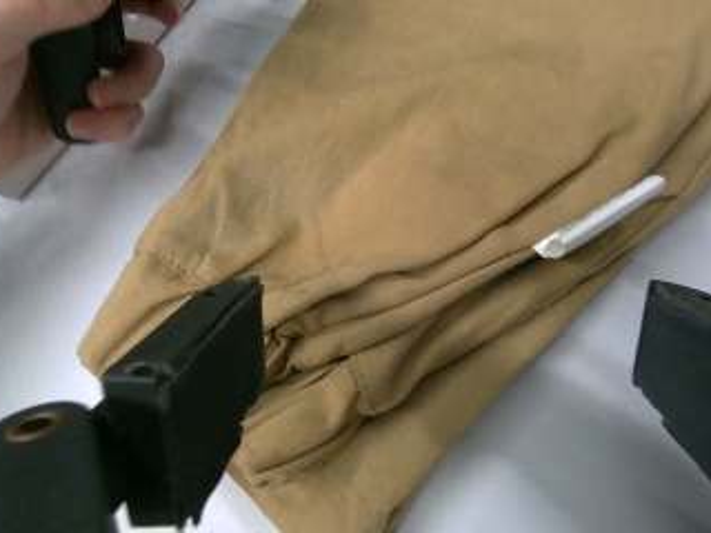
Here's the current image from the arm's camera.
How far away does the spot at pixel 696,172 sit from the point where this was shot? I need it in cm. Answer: 11.1 cm
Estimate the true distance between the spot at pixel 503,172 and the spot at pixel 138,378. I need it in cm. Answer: 9.8 cm
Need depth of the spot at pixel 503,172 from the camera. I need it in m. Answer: 0.125 m
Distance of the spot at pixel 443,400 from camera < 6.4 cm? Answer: no
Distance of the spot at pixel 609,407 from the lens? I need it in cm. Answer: 11.0 cm
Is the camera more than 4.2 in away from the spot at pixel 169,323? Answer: no
